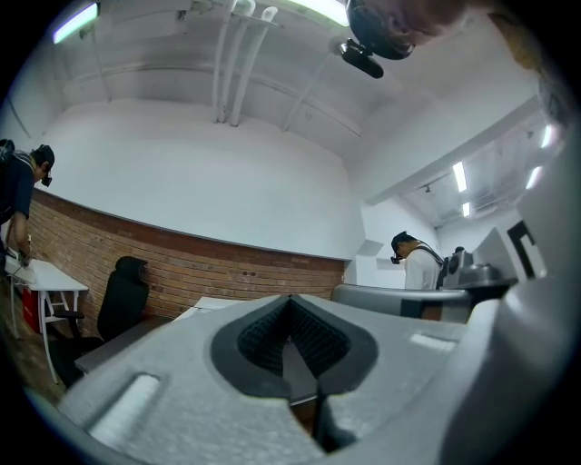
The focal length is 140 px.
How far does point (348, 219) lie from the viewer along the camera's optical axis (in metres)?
1.692

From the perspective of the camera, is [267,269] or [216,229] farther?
[267,269]

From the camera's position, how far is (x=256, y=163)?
1331 mm

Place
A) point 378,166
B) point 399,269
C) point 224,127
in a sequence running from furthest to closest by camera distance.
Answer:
point 399,269
point 378,166
point 224,127

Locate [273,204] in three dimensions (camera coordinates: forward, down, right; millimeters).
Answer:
(1277, -244, -162)

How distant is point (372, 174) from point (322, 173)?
2.155ft

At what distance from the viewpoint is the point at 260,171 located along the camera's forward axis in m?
1.327

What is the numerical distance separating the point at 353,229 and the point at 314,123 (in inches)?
61.04

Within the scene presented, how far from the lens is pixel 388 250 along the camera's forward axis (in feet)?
6.300

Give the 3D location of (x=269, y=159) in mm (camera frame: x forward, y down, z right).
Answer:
(1423, -796, -242)

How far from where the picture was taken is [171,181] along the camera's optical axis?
912 millimetres

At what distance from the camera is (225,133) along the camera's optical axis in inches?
50.38

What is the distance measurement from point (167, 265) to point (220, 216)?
59.5 cm

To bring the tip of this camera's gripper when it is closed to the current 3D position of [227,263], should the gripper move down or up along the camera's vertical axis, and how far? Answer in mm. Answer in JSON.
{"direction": "down", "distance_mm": 227}

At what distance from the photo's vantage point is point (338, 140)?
6.062 feet

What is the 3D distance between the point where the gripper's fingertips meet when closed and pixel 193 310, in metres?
0.614

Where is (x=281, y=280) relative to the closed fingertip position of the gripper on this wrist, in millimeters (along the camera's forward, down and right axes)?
(1127, 412, -92)

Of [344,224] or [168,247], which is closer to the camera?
[168,247]

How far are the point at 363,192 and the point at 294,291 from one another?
4.834ft

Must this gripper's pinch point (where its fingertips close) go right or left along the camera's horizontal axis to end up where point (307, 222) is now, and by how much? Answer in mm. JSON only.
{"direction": "right", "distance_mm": 160}

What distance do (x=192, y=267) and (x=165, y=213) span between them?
47.2cm

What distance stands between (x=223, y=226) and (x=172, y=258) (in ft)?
1.679

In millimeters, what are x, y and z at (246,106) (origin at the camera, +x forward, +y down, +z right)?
(1391, -1630, -582)

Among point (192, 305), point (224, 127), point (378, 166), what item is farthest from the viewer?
point (378, 166)

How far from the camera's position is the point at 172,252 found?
90.1cm

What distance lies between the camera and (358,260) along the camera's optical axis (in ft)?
4.868

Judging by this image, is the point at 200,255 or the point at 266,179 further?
the point at 266,179
